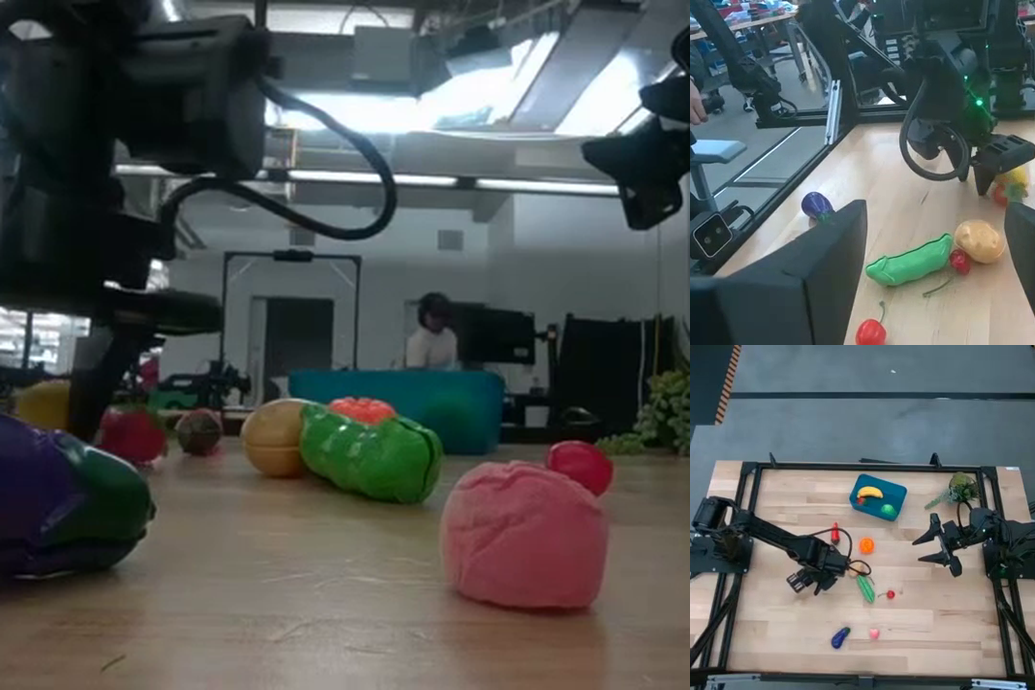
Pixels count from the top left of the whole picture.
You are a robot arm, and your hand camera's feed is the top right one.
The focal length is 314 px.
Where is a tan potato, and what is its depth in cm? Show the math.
Pixel: (979, 240)
Edge pixels: (960, 223), (1000, 258)
Span in pixels = √((1000 − 960)² + (258 − 223)²) = 53 px
Actual span ≈ 5.5 cm
Depth = focal length × actual span ÷ span in pixels = 314 × 5.5 ÷ 53 = 32.6 cm
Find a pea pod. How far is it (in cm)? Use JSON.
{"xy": [909, 260], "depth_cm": 31.9}
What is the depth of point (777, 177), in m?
2.536
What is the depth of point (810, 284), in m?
0.062
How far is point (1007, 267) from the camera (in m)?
0.325
